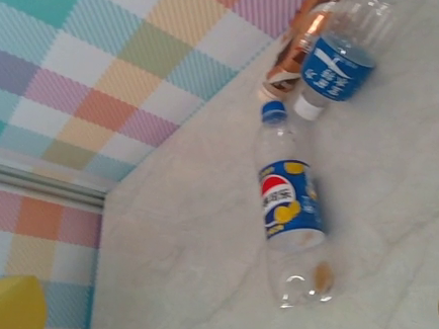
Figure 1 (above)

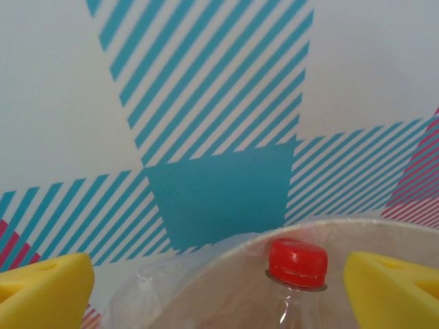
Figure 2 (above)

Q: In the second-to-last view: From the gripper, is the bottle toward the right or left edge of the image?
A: right
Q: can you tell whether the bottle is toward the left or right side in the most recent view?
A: right
